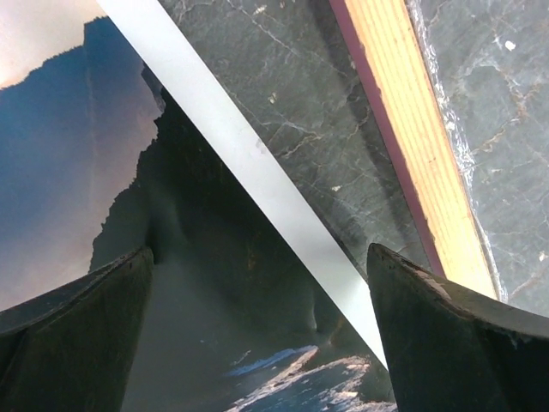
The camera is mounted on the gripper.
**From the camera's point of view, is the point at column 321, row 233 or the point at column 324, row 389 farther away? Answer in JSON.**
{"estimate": "point at column 324, row 389"}

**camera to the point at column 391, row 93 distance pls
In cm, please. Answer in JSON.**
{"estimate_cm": 12.0}

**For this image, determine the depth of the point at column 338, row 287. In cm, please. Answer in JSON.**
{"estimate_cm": 16.1}

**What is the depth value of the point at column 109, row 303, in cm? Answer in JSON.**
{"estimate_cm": 10.5}

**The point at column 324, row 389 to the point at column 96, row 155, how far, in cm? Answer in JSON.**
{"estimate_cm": 14.9}

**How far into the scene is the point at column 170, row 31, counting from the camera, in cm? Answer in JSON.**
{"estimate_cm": 12.2}

